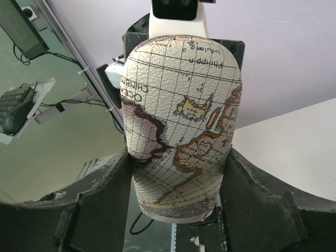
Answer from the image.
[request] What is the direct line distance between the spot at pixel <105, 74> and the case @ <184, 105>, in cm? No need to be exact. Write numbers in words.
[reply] forty-five centimetres
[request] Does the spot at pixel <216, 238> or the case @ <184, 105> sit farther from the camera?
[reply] the spot at pixel <216, 238>
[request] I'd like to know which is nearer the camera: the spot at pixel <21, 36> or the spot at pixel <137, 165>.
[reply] the spot at pixel <137, 165>
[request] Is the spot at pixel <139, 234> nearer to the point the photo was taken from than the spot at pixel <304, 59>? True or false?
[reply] true
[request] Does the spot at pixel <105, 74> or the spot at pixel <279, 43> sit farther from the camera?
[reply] the spot at pixel <279, 43>
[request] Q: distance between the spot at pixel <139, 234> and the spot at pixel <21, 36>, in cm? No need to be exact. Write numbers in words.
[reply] sixty centimetres
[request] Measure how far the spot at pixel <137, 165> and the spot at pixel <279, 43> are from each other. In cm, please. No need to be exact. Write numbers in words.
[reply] seventy-one centimetres
